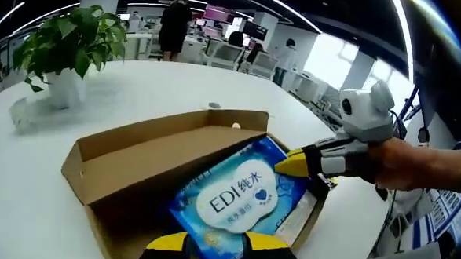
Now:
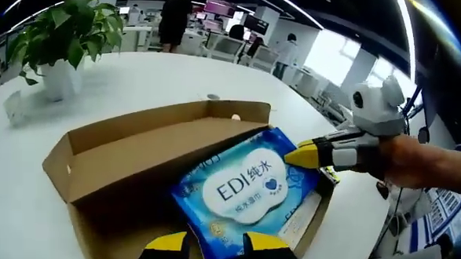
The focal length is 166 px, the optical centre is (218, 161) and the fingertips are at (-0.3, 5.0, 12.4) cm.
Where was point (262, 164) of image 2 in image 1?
[252, 175]
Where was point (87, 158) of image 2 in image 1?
[97, 165]
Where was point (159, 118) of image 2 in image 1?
[163, 127]
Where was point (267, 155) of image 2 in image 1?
[257, 166]
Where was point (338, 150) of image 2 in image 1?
[327, 158]
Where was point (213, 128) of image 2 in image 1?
[214, 137]
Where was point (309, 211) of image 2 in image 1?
[302, 216]
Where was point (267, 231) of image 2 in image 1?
[264, 233]
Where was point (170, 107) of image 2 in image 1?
[172, 117]
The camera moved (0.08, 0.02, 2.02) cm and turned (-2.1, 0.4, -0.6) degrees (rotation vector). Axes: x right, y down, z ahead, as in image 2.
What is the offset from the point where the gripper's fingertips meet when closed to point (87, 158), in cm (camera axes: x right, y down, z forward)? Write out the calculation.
In image 1: (97, 165)
Lens distortion: too large to triangulate
Depth ≈ 17.1 cm
Right of the camera ≈ -17.5 cm
Down from the camera ≈ -0.3 cm
From the fingertips = (right, down, depth) − fingertips = (-17.5, -0.3, 17.1) − (-0.3, 5.0, 12.4) = (-17.2, -5.3, 4.7) cm
If I closed now, would that point be between the fingertips? no
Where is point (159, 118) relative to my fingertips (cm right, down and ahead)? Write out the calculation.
In image 1: (163, 127)
Lens distortion: small
Corrected for the turn = (163, 127) rotated by (2.1, -0.4, 0.6) degrees = (162, 120)
Parallax in x = 162 − 159 = 3 px, too small to triangulate
Depth ≈ 28.7 cm
Right of the camera ≈ -10.8 cm
Down from the camera ≈ -7.9 cm
From the fingertips = (right, down, depth) − fingertips = (-10.8, -7.9, 28.7) − (-0.3, 5.0, 12.4) = (-10.5, -12.9, 16.3) cm
If I closed now, would that point be between the fingertips? no
